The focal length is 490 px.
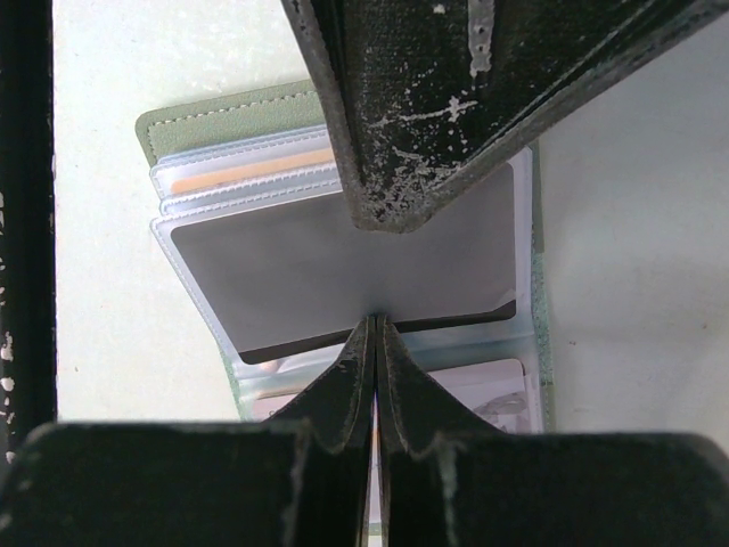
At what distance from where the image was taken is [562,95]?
64mm

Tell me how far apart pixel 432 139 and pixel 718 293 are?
0.406ft

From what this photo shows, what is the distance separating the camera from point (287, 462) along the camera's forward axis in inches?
1.24

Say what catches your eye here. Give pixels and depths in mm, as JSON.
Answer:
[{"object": "dark grey credit card", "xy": [326, 268], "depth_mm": 135}]

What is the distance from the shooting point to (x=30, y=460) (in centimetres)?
3.2

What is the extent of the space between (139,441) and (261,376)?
129 millimetres

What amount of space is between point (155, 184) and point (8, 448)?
0.123m

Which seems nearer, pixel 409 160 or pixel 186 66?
pixel 409 160

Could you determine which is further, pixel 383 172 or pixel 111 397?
pixel 111 397

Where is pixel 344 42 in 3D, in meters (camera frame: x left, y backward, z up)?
(0.003, -0.069, 0.032)

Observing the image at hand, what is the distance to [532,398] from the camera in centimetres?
15.0

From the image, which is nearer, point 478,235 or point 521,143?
point 521,143

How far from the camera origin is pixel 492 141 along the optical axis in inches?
2.86

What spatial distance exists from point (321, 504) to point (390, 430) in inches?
1.25

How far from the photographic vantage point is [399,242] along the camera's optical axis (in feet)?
0.429

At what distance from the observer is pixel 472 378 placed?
147mm

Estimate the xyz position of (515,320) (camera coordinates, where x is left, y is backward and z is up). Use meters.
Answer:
(-0.045, -0.145, -0.014)

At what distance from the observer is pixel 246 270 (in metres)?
0.133
